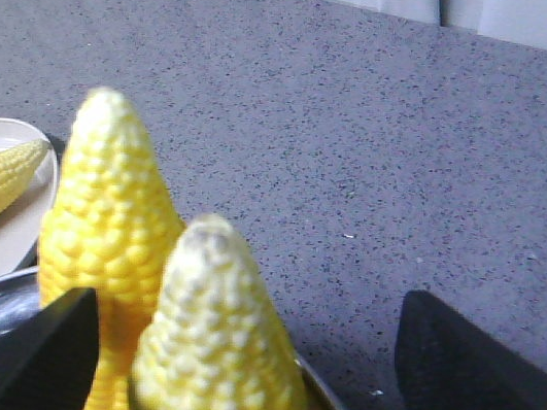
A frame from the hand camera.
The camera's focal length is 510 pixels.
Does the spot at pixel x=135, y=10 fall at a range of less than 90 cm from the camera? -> Yes
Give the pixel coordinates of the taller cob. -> x=109, y=205
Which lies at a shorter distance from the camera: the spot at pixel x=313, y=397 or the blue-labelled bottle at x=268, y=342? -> I can't spot any blue-labelled bottle.
